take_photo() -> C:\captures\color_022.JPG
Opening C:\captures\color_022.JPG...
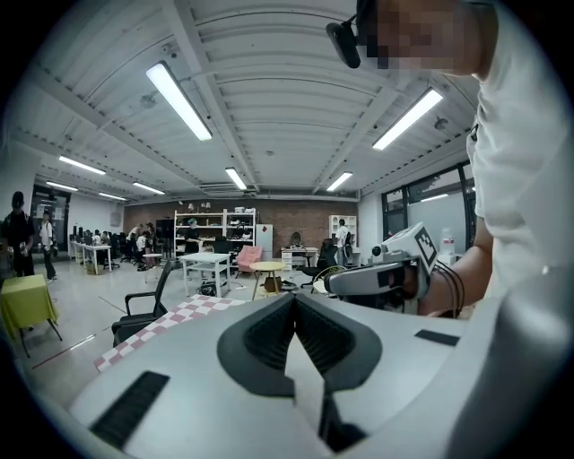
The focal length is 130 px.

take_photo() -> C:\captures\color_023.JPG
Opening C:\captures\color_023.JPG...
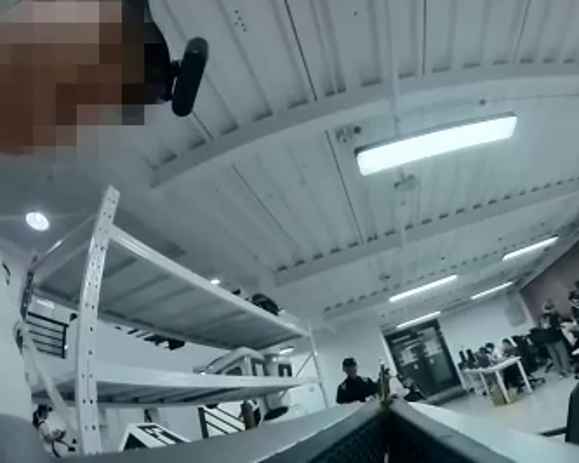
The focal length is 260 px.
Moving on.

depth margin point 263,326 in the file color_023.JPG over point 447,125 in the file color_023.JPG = 0.39 m
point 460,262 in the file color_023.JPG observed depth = 3.86 m
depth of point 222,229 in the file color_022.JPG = 4.09 m
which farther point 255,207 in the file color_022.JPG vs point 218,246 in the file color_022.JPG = point 255,207 in the file color_022.JPG
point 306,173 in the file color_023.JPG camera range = 2.22 m
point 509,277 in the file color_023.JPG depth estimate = 3.54 m
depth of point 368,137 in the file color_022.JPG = 1.92 m
